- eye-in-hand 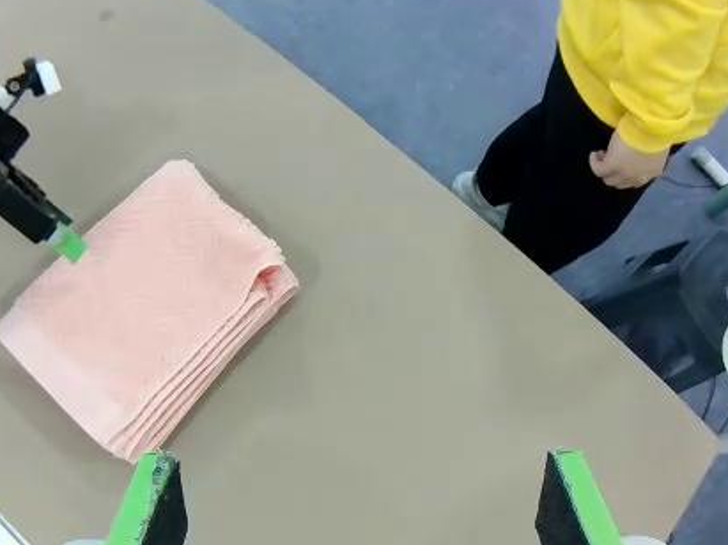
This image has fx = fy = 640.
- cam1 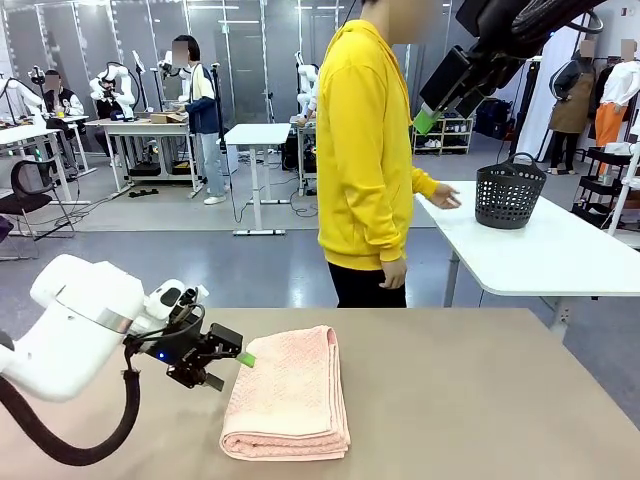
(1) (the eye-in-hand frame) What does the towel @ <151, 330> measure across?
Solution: About 25.7 cm.
